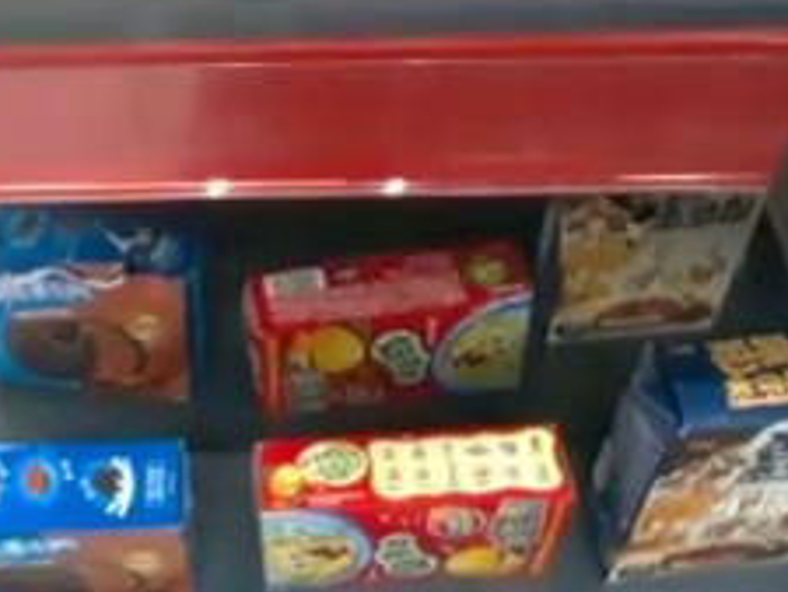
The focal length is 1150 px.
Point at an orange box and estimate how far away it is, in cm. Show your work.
Position in the image: (394, 506)
Edges: (262, 515), (573, 497)
Span in the image = √((573 − 262)² + (515 − 497)²) = 312 px
Real span ≈ 14.5 cm
Depth = focal length × real span ÷ span in the image = 1150 × 14.5 ÷ 312 = 53.4 cm
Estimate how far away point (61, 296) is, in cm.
59.7
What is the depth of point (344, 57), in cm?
24.8
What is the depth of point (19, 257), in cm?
59.3
